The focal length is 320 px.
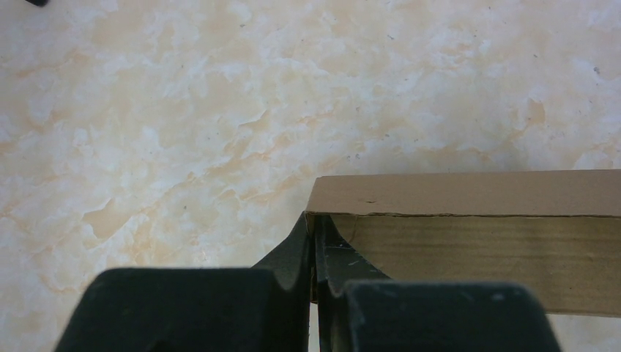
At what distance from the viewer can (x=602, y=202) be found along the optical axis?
0.12 meters

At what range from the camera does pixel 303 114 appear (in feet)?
0.84

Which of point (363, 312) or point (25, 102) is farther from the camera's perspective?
point (25, 102)

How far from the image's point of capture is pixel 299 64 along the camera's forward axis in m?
0.27

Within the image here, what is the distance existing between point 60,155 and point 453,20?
0.35 metres

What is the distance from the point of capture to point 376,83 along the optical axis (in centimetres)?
25.5

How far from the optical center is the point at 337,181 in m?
0.15

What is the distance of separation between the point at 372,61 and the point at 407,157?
0.277 feet

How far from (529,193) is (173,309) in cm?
14.8

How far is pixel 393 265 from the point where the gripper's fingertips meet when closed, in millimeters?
44

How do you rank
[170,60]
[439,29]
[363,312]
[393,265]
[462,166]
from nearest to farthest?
[363,312] < [393,265] < [462,166] < [439,29] < [170,60]

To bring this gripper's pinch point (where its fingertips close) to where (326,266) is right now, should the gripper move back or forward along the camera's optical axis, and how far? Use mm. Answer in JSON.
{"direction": "back", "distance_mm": 66}

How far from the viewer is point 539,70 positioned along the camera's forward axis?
243 mm

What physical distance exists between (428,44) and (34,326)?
0.39m

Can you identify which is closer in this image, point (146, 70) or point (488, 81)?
point (488, 81)

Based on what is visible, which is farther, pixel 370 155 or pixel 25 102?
pixel 25 102

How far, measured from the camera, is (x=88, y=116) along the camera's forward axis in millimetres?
278

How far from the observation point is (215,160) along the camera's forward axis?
25.8 centimetres

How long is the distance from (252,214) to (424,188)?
14.8cm

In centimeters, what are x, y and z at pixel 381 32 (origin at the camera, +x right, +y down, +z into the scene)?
(5.5, -12.0, 26.3)

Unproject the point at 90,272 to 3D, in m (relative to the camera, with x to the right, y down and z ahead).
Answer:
(-0.181, 0.077, 0.252)

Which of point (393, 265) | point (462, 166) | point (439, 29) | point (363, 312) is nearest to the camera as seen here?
point (363, 312)

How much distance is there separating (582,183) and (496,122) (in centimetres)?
11.1

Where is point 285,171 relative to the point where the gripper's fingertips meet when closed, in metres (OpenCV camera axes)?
(-0.023, -0.023, 0.101)

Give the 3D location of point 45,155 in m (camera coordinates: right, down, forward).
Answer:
(-0.237, -0.018, 0.275)

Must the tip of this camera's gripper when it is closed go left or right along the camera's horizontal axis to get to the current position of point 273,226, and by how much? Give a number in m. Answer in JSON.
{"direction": "left", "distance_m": 0.032}

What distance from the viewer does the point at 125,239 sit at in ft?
0.83
